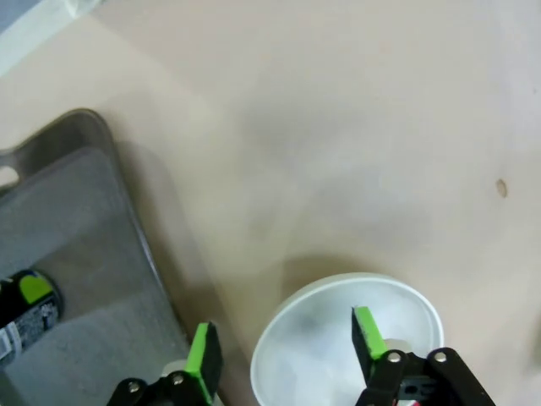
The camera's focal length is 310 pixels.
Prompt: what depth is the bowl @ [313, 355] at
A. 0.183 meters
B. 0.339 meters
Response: A.

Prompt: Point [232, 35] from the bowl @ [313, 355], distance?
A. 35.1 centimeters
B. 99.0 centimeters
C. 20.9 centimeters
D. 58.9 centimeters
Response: C.

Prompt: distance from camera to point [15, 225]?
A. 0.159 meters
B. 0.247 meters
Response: A.

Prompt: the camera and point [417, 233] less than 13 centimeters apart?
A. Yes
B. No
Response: B.

